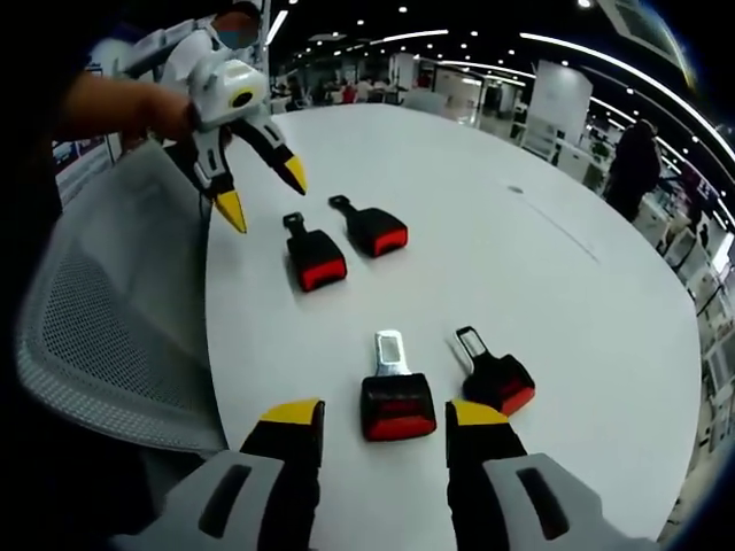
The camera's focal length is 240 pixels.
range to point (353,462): 146 mm
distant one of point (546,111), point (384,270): point (546,111)
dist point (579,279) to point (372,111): 1314 mm
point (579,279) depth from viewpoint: 285 mm
